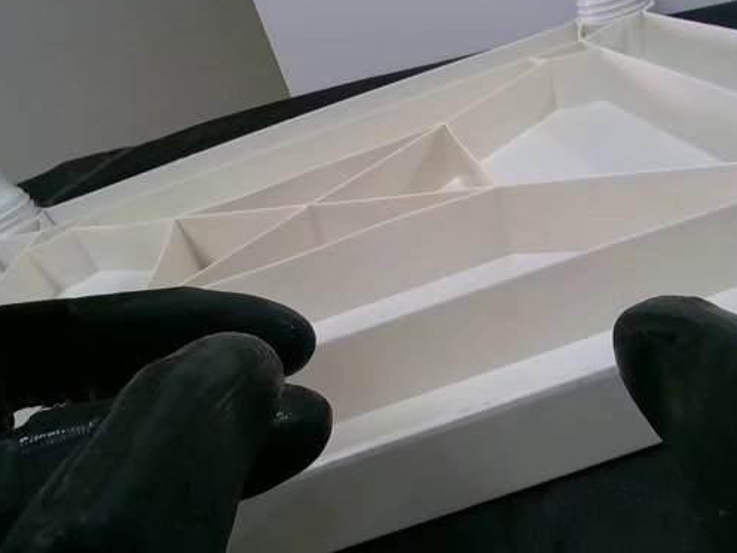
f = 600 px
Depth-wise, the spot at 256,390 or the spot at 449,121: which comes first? the spot at 256,390
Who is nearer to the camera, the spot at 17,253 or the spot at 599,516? the spot at 599,516
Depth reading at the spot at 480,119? 31.7 cm
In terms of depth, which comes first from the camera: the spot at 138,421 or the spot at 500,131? the spot at 138,421
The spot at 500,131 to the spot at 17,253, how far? 30.1 cm
